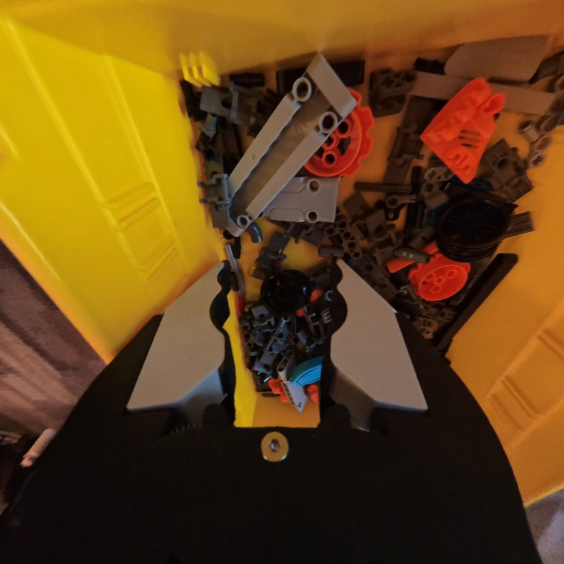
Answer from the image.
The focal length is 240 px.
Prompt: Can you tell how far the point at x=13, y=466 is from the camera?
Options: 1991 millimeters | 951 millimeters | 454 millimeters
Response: 1991 millimeters

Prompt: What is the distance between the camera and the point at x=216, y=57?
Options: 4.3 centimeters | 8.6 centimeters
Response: 8.6 centimeters

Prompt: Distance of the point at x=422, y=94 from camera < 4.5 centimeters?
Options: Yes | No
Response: No

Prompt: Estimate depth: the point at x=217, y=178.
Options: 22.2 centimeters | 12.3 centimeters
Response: 12.3 centimeters

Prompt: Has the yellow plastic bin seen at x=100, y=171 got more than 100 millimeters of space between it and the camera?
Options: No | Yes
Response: No

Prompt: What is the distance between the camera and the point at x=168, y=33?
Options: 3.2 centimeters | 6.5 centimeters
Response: 6.5 centimeters

